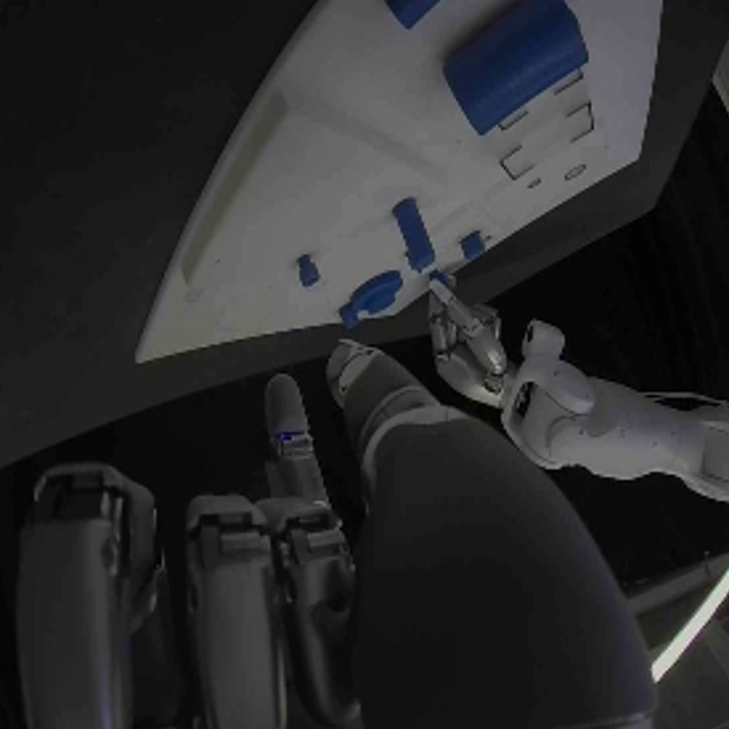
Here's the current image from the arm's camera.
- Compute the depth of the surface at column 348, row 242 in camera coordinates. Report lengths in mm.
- Approximately 249 mm.
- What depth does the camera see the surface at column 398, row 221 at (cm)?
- Roughly 22.1 cm.
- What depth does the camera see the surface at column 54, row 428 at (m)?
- About 0.268 m.
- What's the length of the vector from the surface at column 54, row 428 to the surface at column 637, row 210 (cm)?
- Approximately 84.9 cm.
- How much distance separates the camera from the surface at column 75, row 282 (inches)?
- The depth is 6.1 in.
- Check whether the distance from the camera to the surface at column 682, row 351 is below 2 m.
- Yes
